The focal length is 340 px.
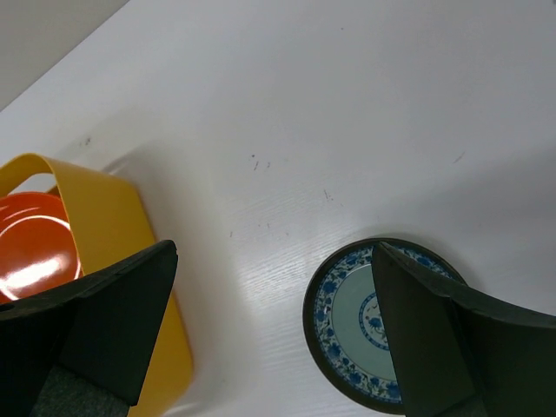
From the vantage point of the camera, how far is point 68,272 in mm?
369

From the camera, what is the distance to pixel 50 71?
516 mm

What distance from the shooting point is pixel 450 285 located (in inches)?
3.71

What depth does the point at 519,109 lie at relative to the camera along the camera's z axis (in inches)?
10.97

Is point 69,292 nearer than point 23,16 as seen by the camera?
Yes

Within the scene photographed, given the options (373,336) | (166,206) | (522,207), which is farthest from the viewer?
(166,206)

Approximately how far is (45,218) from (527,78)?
0.49 m

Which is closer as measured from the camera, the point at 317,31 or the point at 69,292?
the point at 69,292

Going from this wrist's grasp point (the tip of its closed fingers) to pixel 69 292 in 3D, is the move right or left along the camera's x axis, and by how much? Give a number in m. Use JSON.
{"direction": "left", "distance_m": 0.051}

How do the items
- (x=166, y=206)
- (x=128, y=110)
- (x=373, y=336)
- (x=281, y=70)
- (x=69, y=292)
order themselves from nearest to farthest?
(x=69, y=292), (x=373, y=336), (x=281, y=70), (x=166, y=206), (x=128, y=110)

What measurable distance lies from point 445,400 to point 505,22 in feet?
1.06

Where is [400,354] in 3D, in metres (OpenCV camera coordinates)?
(0.038, 0.049, 0.112)

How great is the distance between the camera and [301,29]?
0.36m

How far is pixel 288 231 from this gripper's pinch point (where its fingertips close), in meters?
0.20

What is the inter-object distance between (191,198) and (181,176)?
31 mm

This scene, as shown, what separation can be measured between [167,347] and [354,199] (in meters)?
0.24

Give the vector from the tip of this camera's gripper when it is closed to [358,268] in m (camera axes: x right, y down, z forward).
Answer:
(0.073, 0.039, 0.168)

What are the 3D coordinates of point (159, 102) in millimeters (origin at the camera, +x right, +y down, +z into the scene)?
(-160, -131, 429)

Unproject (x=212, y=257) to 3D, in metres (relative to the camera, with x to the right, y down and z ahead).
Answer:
(-0.083, 0.058, 0.385)

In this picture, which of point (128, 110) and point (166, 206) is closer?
point (166, 206)

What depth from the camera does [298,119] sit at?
1.161 ft

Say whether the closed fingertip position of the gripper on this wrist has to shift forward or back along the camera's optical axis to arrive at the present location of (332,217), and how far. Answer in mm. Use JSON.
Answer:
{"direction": "forward", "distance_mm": 185}

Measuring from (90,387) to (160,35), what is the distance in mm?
452

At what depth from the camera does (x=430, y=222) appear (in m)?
0.30

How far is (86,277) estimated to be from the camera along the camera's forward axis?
100mm

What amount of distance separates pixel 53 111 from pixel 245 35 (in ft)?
1.09

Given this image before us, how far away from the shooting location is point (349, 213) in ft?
1.08
